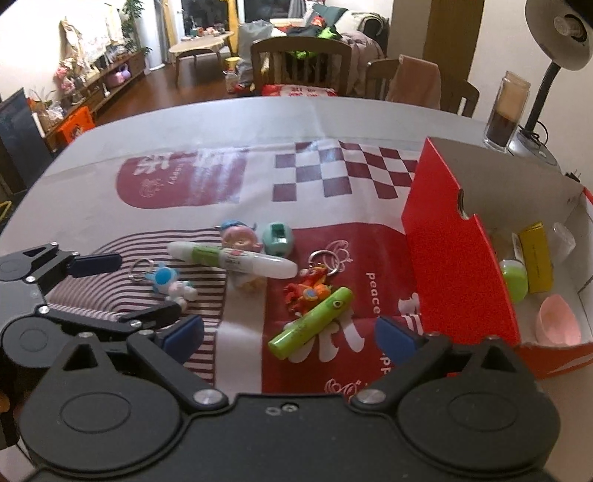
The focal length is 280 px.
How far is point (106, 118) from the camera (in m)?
2.299
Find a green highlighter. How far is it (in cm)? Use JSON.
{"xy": [320, 317], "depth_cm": 20.7}
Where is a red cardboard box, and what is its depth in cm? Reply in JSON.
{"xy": [468, 191], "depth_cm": 25.5}
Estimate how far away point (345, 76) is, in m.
1.057
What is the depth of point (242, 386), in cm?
19.1
